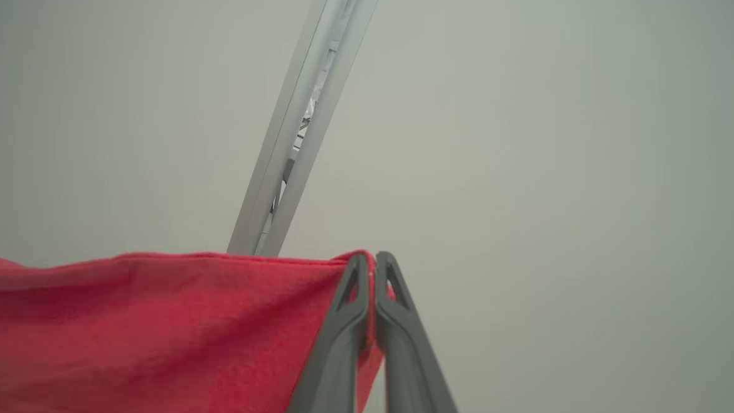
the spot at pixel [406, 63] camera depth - 425 millimeters
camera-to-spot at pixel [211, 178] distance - 484 millimeters
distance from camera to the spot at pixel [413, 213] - 408 millimeters
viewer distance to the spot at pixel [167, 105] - 490 millimeters
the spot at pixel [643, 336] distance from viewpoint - 321 millimeters
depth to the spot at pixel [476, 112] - 389 millimeters
